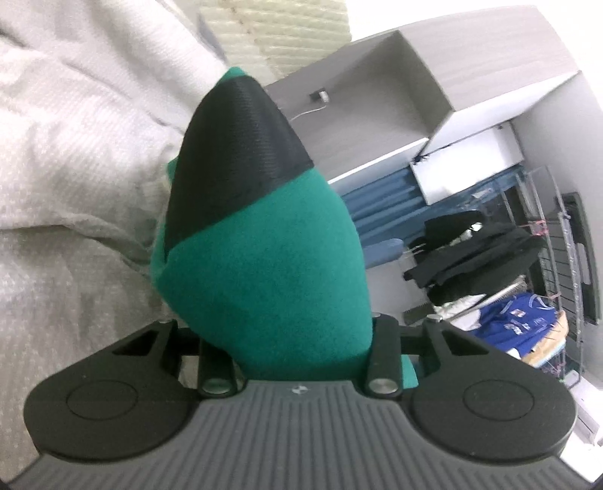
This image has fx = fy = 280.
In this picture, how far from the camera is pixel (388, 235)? 219.1 centimeters.
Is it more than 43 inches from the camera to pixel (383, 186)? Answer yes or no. Yes.
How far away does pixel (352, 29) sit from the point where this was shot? 96.4 centimeters.
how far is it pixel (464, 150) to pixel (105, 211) 249.6 centimeters.
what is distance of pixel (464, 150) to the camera 201.6 centimeters.
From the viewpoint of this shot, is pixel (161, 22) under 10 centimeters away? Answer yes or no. No.
